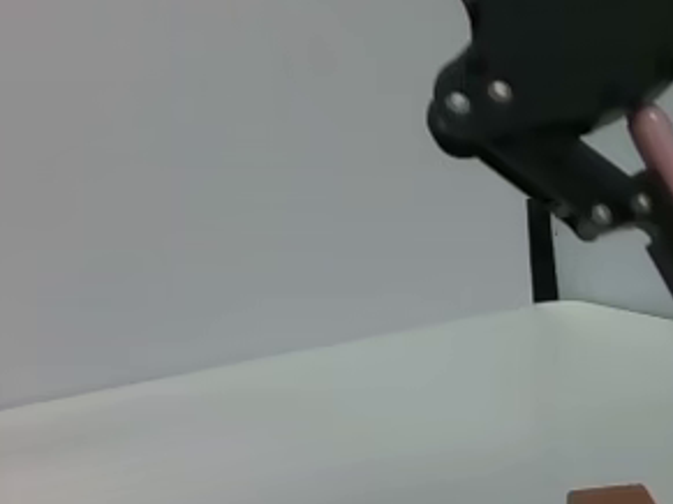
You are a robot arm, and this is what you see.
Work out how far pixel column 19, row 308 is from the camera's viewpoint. 90.6 cm
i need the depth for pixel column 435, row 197 102.7 cm
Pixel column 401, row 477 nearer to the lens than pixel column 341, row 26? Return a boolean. True
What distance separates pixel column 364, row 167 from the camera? 99.8 cm
